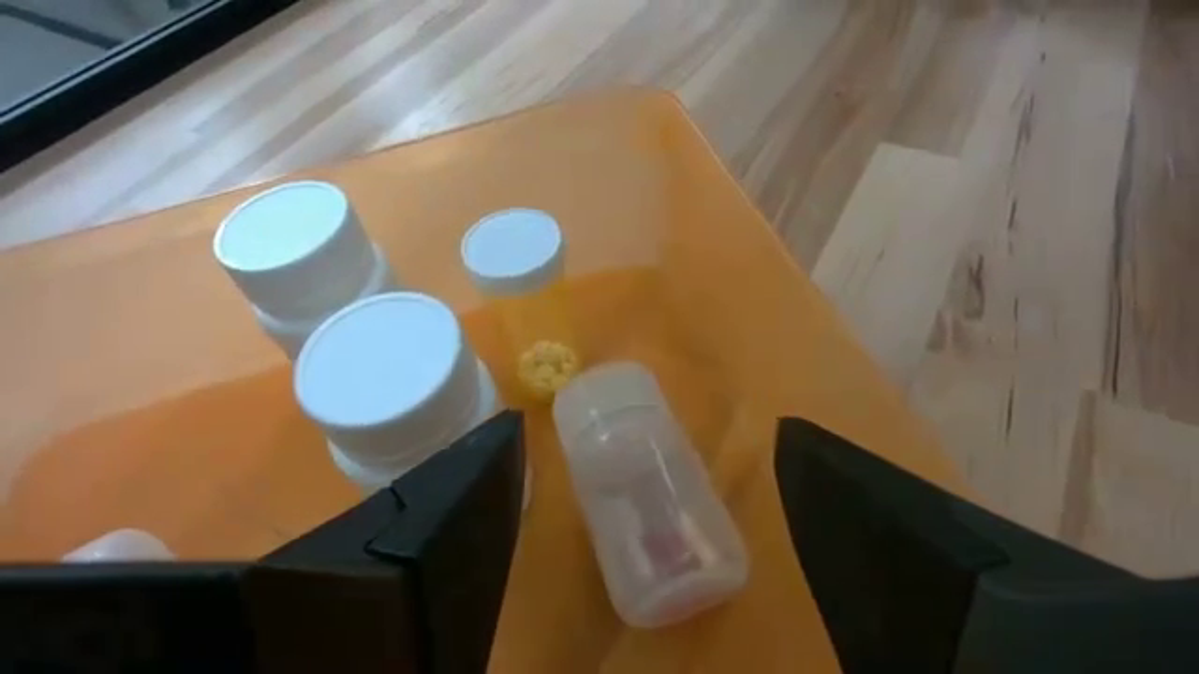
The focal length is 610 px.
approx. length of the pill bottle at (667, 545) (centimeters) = 7.4
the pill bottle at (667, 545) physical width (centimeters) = 3.5
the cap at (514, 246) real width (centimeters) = 2.8
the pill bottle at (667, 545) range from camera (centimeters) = 15.2
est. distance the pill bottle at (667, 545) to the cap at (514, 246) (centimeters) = 8.9
